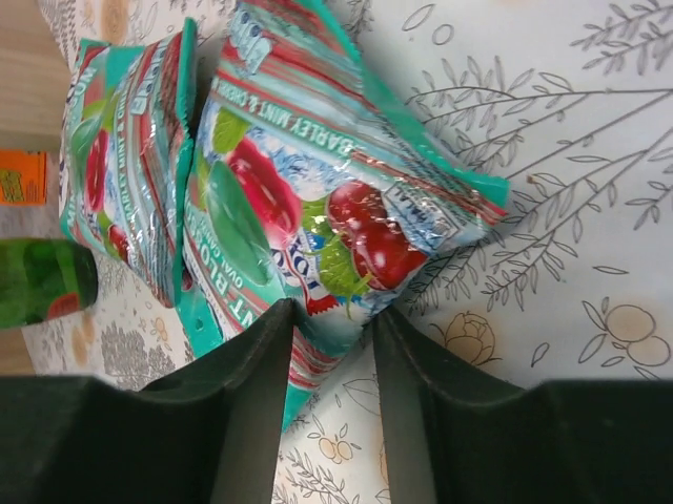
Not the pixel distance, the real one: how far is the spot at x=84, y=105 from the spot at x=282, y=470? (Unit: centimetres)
22.5cm
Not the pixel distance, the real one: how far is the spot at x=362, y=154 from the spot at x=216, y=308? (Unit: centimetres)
10.3cm
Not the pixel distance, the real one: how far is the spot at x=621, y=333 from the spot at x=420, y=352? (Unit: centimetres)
5.5cm
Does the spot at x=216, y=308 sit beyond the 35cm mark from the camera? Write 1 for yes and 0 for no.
0
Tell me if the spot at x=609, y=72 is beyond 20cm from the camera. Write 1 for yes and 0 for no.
0
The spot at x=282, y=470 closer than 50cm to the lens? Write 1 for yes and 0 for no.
1
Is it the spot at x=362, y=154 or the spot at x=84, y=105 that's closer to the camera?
the spot at x=362, y=154
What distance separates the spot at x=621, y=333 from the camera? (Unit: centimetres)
10.4cm
